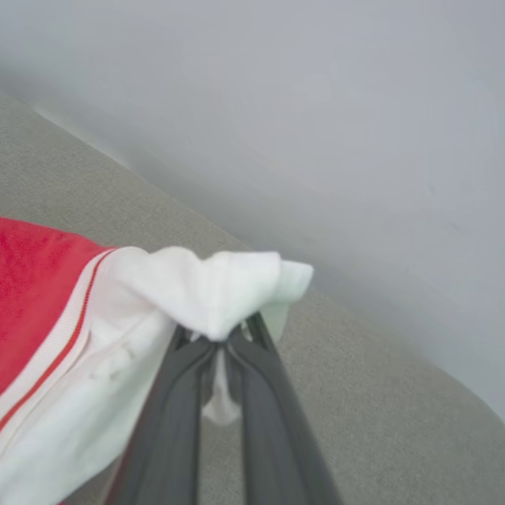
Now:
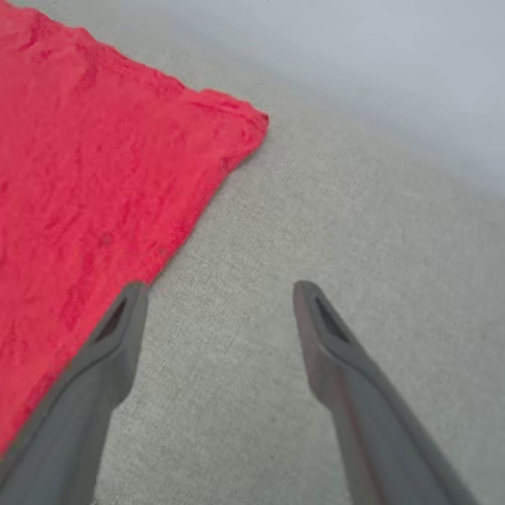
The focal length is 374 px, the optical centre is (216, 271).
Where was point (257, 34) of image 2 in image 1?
[224, 187]
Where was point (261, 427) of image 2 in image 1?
out of view
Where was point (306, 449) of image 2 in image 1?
out of view
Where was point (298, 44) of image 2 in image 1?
[256, 200]
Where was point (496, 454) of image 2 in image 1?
out of view
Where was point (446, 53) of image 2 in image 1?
[369, 228]
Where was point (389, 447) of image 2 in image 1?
on the gripper
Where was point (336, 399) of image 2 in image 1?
on the gripper
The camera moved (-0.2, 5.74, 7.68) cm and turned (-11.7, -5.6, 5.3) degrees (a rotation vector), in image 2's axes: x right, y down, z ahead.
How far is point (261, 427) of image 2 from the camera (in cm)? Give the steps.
In image 1: out of view, so can't triangulate
Estimated depth ~ 23.3 cm
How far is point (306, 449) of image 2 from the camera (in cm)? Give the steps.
In image 1: out of view, so can't triangulate
Estimated depth ~ 23.2 cm
